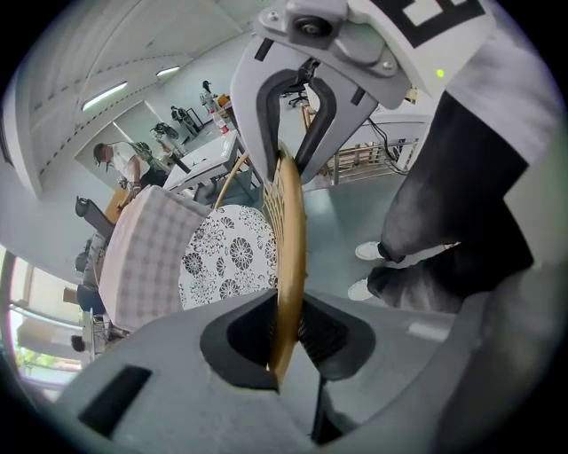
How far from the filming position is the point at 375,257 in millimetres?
657

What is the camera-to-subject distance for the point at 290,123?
2.362m

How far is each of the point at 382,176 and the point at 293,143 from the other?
1.610 m

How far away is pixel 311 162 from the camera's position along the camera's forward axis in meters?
0.104

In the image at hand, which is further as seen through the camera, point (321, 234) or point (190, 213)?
point (321, 234)

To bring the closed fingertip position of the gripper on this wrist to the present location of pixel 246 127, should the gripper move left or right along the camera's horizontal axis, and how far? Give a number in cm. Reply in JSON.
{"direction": "left", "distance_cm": 3.7}

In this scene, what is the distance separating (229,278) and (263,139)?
404 mm

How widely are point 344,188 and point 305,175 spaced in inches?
37.32

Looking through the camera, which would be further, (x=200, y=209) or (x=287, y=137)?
(x=287, y=137)

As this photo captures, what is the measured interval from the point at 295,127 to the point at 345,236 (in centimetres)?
243.2

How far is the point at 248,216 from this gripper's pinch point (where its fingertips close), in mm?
333

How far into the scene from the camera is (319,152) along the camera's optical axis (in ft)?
0.319

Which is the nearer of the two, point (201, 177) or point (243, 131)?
point (243, 131)

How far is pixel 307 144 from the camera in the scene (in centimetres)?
9.7

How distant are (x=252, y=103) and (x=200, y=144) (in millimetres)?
4761

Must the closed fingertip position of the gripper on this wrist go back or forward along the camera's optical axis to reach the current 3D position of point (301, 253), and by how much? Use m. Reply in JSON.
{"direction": "back", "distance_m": 0.020}

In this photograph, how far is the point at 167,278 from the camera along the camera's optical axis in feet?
1.542

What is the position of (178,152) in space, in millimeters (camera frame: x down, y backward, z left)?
(-2283, -3349, 3393)

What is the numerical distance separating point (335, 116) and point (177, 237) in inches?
29.82

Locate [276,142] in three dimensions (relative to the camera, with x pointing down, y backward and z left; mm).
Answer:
(-67, -101, 7)

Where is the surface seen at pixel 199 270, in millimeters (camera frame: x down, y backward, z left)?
(162, -411, 299)

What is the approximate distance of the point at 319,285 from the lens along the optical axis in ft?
2.339

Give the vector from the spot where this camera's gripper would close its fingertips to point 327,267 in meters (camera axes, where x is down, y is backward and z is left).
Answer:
(0.201, -0.635, -0.239)

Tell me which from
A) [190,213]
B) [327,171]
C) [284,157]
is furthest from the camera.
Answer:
[327,171]

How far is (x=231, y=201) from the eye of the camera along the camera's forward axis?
1.118 m

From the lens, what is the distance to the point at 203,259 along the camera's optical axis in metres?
0.426

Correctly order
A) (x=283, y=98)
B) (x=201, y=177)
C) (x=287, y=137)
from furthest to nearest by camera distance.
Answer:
(x=283, y=98) → (x=287, y=137) → (x=201, y=177)
